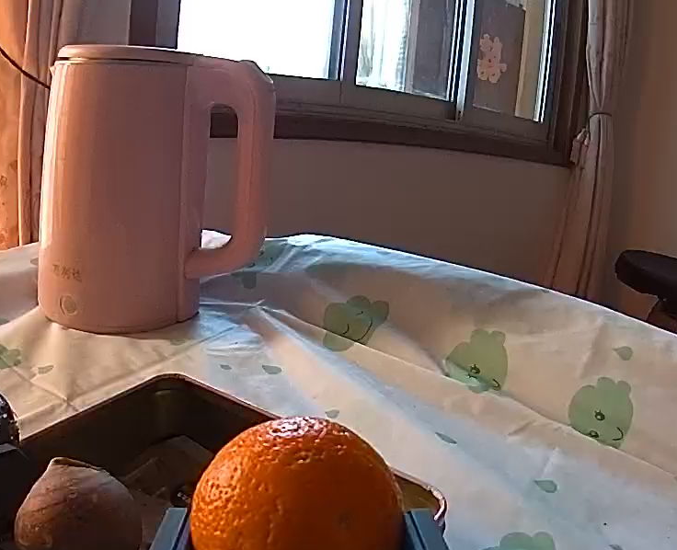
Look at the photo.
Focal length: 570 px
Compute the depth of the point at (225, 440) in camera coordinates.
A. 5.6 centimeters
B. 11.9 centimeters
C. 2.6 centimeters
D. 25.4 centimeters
D

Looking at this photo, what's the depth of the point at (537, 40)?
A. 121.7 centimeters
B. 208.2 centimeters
B

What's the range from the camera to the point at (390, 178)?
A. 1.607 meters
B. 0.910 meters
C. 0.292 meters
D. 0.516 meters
A

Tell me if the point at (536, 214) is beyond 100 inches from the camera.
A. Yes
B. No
B

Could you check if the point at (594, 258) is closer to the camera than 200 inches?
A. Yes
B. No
A

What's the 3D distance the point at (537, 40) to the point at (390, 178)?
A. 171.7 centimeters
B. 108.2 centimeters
B

